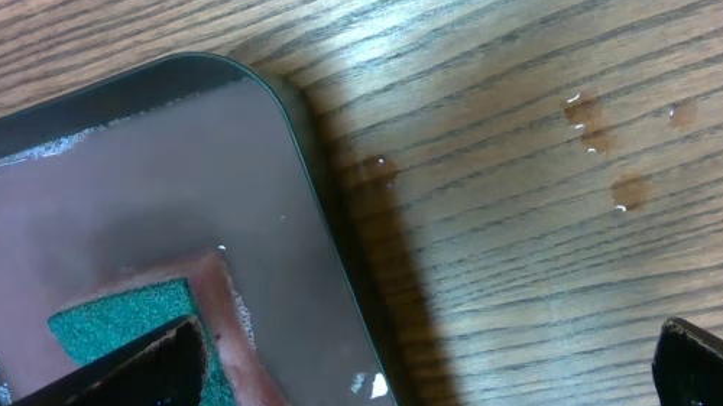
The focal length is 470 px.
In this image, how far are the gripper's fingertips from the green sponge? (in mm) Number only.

143

